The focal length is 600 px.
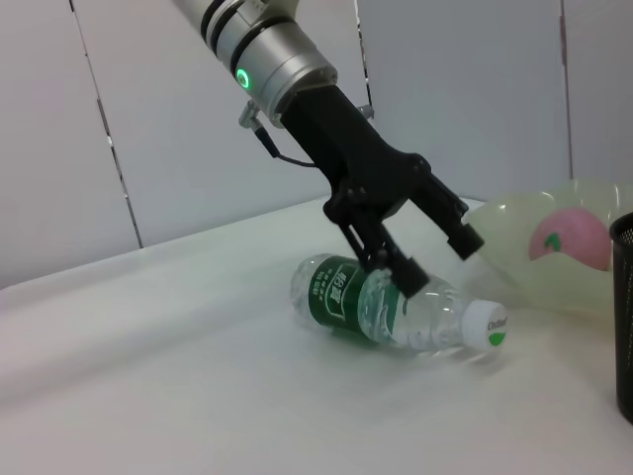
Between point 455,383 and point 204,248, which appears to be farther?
point 204,248

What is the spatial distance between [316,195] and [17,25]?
472 millimetres

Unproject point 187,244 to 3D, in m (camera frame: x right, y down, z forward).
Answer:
(-0.190, 0.008, 0.841)

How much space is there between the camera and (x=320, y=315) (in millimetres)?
471

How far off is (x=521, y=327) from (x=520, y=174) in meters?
0.31

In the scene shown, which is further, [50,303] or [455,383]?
[50,303]

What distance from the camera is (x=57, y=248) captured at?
83.1 cm

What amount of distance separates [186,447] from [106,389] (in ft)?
0.41

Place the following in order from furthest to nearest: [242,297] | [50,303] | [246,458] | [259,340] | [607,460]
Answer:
[50,303]
[242,297]
[259,340]
[246,458]
[607,460]

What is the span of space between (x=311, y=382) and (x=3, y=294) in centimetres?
52.3

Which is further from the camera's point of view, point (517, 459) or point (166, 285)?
point (166, 285)

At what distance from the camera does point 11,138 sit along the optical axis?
77.6 centimetres

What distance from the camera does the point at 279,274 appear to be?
2.151 ft

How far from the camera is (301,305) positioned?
493 millimetres

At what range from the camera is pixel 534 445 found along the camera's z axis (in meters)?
0.33

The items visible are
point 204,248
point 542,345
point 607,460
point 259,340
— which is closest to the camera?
point 607,460

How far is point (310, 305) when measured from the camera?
0.48 m

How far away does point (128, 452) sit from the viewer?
387 mm

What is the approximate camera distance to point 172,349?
52.2cm

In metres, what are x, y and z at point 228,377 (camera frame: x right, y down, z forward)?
(-0.072, 0.105, 0.458)

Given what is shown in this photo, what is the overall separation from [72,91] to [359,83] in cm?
42.1

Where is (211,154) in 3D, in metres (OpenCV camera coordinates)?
(-0.165, -0.125, 0.886)

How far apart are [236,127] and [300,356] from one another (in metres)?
0.51
